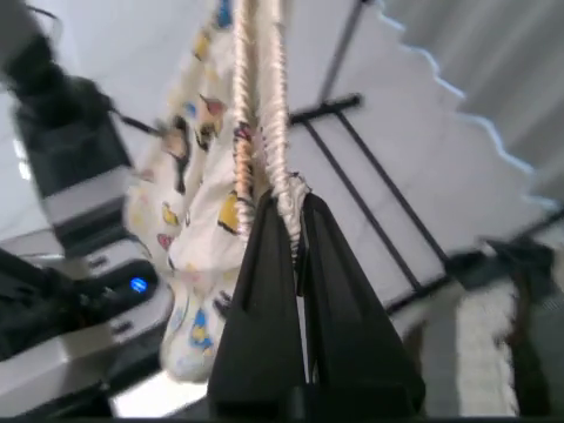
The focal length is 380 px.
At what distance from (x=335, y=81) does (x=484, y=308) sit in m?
1.06

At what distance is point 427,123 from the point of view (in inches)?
59.04

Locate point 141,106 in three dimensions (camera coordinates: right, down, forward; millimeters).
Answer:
(-481, -359, 1265)

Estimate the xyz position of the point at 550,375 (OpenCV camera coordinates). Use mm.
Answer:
(627, 384, 916)

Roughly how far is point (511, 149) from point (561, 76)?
0.950 ft

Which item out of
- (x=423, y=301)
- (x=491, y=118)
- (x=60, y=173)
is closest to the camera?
(x=60, y=173)

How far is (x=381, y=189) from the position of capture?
130.8cm

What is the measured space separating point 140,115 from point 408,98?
1.03m

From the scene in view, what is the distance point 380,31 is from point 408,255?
42.07 inches

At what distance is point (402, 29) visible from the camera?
67.84 inches

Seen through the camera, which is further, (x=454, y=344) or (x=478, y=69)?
(x=478, y=69)

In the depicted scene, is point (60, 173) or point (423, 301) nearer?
point (60, 173)

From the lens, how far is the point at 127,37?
1.39 m

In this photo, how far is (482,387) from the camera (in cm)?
67.9

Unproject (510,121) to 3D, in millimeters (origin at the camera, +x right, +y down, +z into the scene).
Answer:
(847, -335, 1453)

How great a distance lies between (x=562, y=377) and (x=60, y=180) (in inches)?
43.50

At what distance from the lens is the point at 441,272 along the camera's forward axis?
1204 mm

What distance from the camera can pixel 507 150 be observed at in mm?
1481

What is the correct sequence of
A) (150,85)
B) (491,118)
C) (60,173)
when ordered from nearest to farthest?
(60,173) < (150,85) < (491,118)

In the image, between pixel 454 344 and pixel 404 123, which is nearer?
pixel 454 344

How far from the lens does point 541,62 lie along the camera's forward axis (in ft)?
4.27

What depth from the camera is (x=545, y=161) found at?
4.567 feet

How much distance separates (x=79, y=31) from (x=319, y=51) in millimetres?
931
